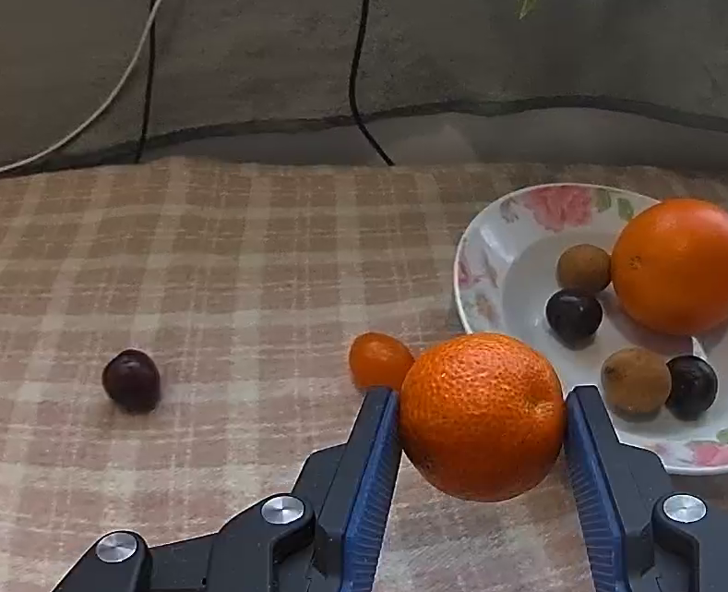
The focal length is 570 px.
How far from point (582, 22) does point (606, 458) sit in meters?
0.321

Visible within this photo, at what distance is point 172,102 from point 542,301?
0.249 m

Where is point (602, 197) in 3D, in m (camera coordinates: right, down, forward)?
(0.131, -0.054, 0.290)

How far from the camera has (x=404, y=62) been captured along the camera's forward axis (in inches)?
12.86

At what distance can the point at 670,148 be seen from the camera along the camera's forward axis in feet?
1.274

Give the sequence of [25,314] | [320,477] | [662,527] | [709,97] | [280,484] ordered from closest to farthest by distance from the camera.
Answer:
1. [662,527]
2. [320,477]
3. [280,484]
4. [25,314]
5. [709,97]

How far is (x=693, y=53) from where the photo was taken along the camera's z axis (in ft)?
1.025

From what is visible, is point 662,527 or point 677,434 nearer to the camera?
point 662,527

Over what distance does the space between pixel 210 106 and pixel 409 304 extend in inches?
7.11

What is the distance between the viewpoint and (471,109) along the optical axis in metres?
0.356

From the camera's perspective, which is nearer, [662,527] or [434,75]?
[662,527]

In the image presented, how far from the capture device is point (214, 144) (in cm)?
34.8

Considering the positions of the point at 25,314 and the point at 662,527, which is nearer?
the point at 662,527

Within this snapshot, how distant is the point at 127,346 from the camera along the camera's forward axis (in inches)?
9.36

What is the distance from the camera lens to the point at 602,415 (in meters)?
0.099

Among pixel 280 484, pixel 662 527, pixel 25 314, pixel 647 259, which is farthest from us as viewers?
pixel 25 314

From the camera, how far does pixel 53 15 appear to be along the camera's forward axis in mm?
272

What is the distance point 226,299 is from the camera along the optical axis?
10.28 inches

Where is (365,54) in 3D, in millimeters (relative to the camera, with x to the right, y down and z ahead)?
(-3, -144, 320)

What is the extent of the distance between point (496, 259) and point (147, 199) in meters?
0.196

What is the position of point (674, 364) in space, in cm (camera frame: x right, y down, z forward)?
(13.0, 3.1, 21.5)

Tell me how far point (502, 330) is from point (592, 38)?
0.227 meters
